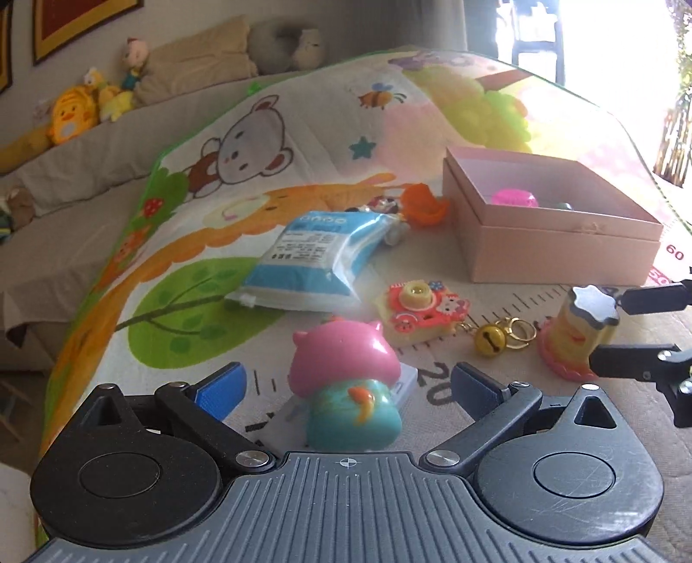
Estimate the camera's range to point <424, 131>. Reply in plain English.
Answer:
Seen from the camera, point <424, 131> lies at a depth of 19.2 in.
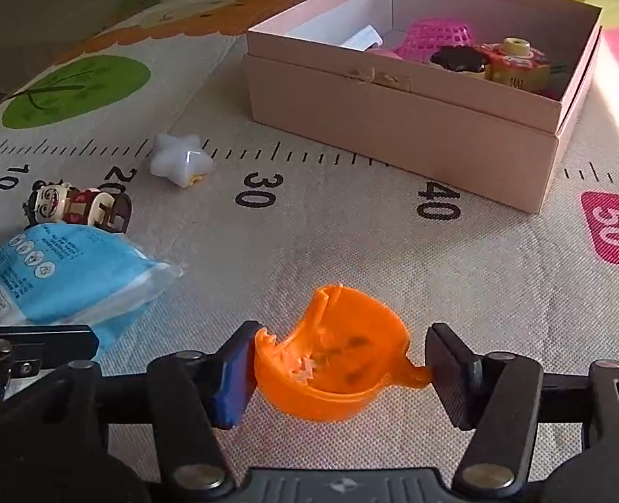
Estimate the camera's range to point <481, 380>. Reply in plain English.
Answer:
Seen from the camera, point <481, 380> lies at a depth of 3.7 in.
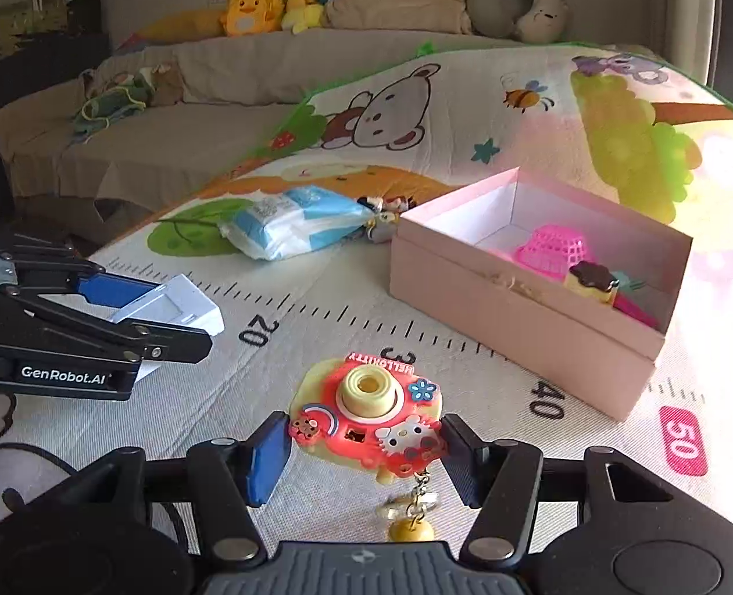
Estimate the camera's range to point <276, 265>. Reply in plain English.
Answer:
Seen from the camera, point <276, 265> lies at a depth of 15.0 in.
